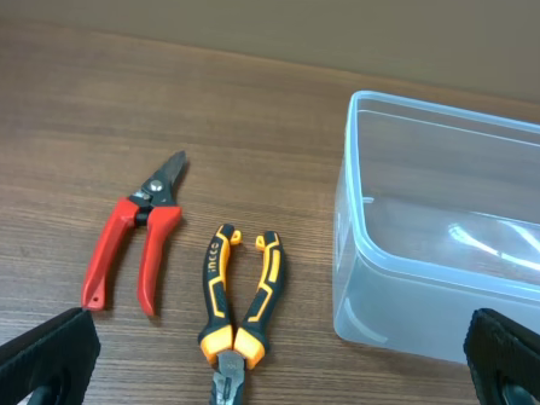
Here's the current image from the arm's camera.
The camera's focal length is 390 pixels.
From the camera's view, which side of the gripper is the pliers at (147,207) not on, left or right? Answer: right
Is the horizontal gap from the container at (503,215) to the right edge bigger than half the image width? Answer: no
